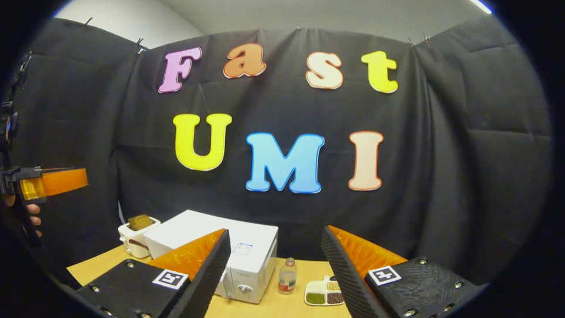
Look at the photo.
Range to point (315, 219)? About 776 millimetres.
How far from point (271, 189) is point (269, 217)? Roughly 149 millimetres in a straight line.
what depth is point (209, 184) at 834 millimetres.
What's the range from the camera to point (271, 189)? Around 799 millimetres.
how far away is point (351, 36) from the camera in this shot Point (351, 36) sits about 737 millimetres away.
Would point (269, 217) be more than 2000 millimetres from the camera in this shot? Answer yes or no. No
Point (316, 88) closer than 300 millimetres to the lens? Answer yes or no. No
